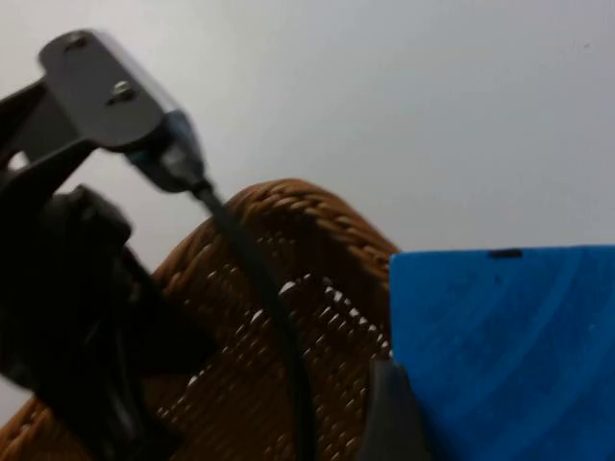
**Question:** I need to know: is the blue cube at (x=504, y=350) over 300 millimetres from the camera? Return JSON.
**Answer:** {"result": false}

**Question:** At what distance from the camera does point (x=282, y=172) appear (mm)? Return JSON.
**Answer:** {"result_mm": 441}

**Question:** Which is the more distant of point (x=20, y=63) and point (x=344, y=415)? Return JSON.
**Answer:** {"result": "point (x=20, y=63)"}

**Question:** How far does point (x=545, y=22) lie from the point of view of this shot (mm)? Return JSON.
**Answer:** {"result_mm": 455}

**Question:** Check which of point (x=345, y=150) and point (x=16, y=363) is farther from the camera. Return JSON.
**Answer:** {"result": "point (x=345, y=150)"}

**Question:** For this image, determine the depth of point (x=313, y=368). I need it in mm. Return JSON.
**Answer:** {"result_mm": 331}

